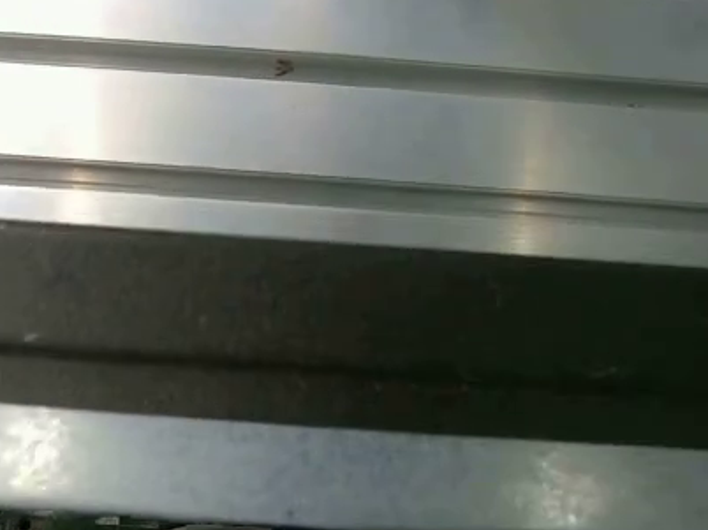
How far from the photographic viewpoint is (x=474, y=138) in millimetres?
230

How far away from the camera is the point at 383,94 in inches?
8.96

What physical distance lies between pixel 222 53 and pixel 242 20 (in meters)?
0.01

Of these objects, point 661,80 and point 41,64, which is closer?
point 41,64

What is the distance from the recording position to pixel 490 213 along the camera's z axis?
229 mm

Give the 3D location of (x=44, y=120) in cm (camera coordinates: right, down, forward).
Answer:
(-9.7, -4.6, 21.0)

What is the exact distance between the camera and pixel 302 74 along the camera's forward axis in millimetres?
231

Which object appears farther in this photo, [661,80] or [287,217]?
[661,80]

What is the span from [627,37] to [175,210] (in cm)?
15.9

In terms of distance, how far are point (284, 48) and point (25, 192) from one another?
0.09 metres

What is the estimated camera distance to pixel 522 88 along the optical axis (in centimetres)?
23.6

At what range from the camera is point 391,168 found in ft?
0.74

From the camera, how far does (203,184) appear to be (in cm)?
21.8

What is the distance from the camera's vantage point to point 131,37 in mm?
217

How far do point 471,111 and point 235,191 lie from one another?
80 millimetres

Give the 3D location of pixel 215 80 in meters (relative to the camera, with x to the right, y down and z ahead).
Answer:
(-0.044, -0.060, 0.220)

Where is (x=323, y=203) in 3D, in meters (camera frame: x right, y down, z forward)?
(-0.010, -0.020, 0.223)

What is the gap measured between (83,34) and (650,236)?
18.7 centimetres

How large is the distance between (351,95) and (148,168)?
69mm

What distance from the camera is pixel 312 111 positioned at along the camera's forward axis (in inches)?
8.81
